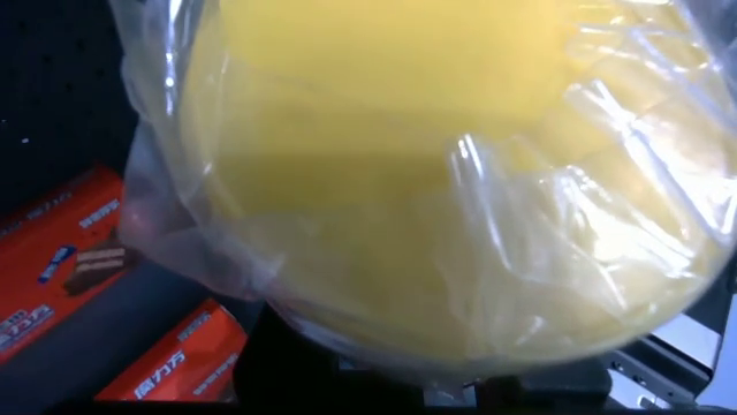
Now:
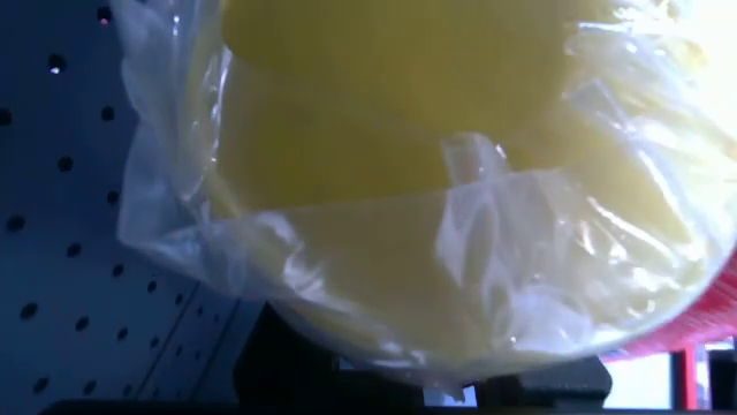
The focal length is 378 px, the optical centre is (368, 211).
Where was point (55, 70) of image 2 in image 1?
out of view
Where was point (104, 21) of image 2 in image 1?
out of view
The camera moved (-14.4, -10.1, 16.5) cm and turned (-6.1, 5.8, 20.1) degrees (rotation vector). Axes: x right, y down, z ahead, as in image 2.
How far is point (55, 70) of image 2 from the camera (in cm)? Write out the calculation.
Same point in image 1: out of view, so can't triangulate
Depth by eye ≈ 12.6 cm
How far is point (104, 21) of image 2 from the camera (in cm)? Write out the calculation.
Same point in image 1: out of view, so can't triangulate
Depth by eye ≈ 13.6 cm
